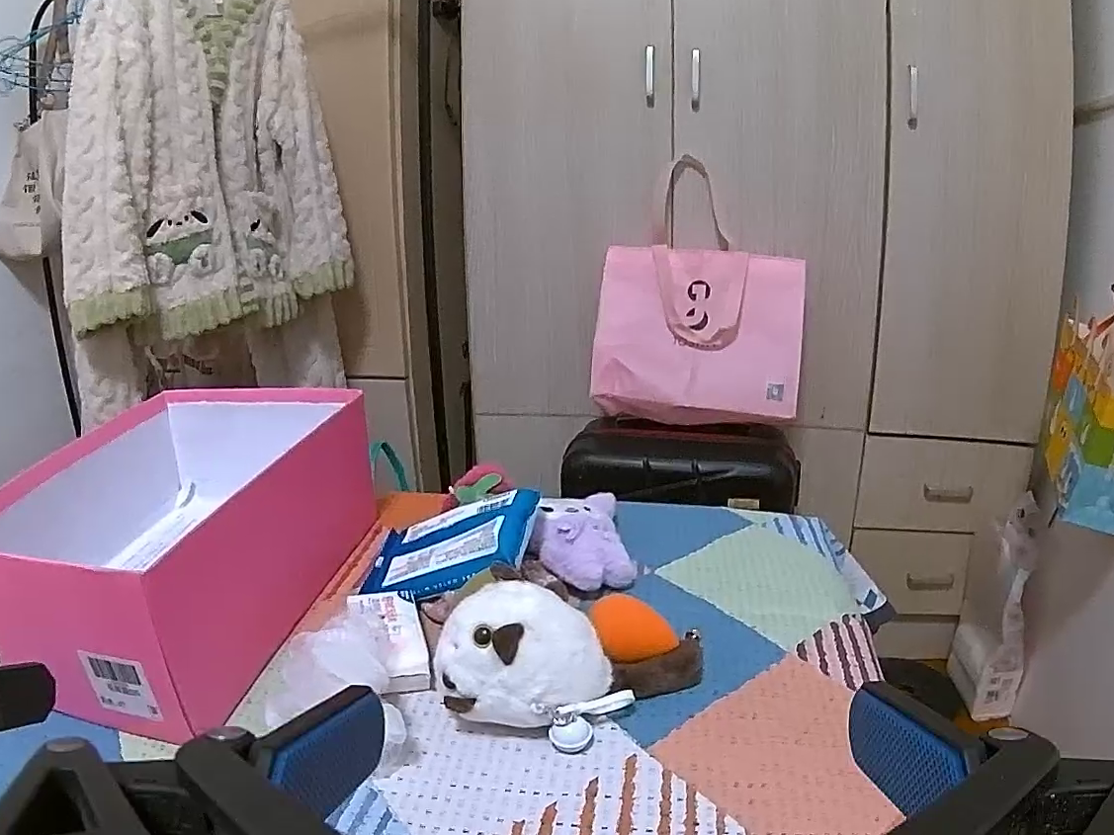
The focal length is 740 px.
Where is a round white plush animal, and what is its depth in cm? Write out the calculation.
Position in the image: (523, 652)
Edge pixels: (441, 695), (589, 616)
Size in the image = sqrt((589 - 441)^2 + (695 - 616)^2) = 168 px
True size: about 8.3 cm
Distance from the camera = focal length * true size / size in the image = 740 * 8.3 / 168 = 36.6 cm
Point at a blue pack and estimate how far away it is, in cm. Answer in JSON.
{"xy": [464, 548], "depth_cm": 44.6}
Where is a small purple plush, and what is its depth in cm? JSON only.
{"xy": [582, 543], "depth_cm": 47.8}
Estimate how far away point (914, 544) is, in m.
1.312
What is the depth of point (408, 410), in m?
1.435
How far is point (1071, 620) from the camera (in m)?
1.031
